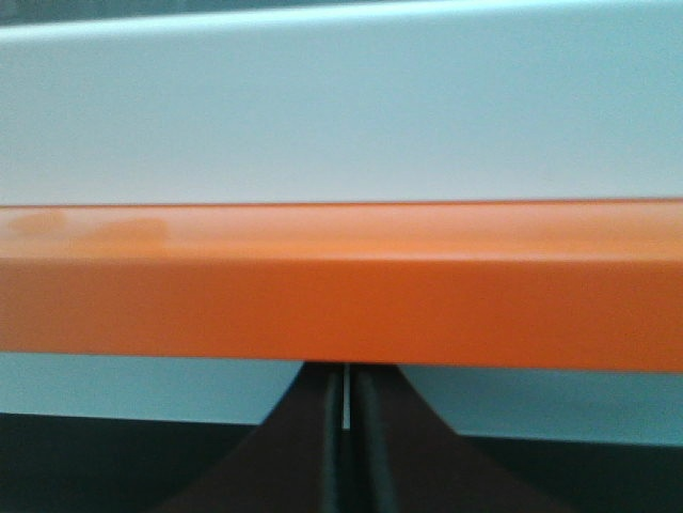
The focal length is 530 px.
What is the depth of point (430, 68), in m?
0.09
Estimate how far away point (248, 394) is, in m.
0.18
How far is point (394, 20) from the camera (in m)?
0.09
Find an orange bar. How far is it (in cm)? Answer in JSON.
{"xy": [544, 283], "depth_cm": 8.1}
